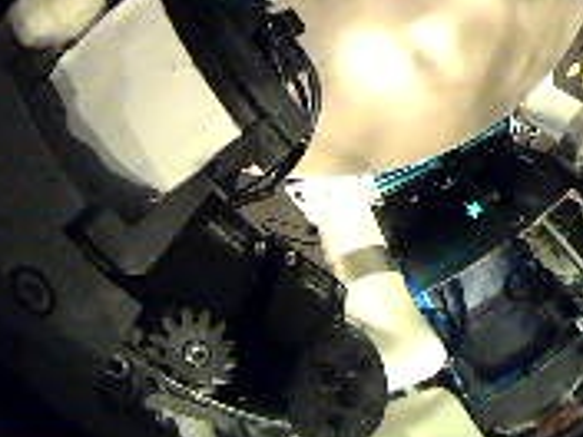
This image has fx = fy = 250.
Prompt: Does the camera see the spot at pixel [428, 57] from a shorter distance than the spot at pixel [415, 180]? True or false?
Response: true

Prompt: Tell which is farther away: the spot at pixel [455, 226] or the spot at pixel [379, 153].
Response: the spot at pixel [455, 226]

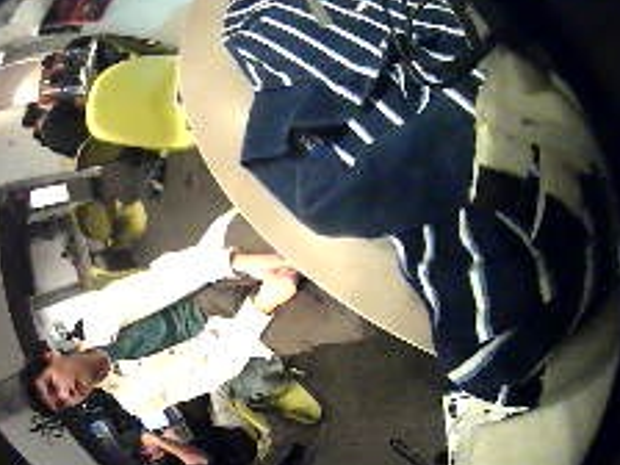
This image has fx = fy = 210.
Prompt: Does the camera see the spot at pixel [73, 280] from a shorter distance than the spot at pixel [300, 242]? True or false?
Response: false

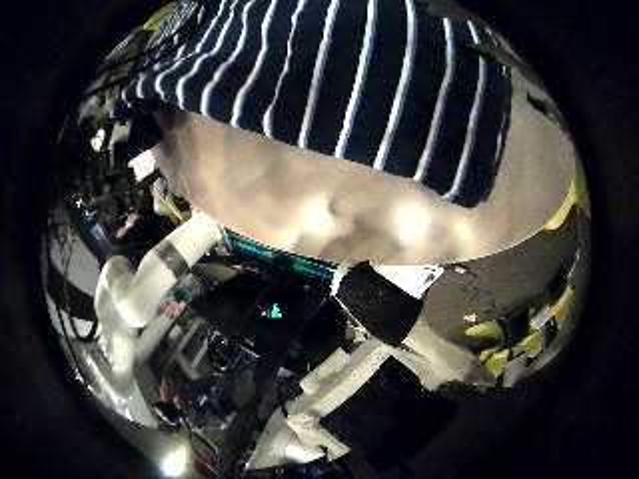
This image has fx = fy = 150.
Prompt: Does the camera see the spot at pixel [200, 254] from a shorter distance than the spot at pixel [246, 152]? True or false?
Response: false

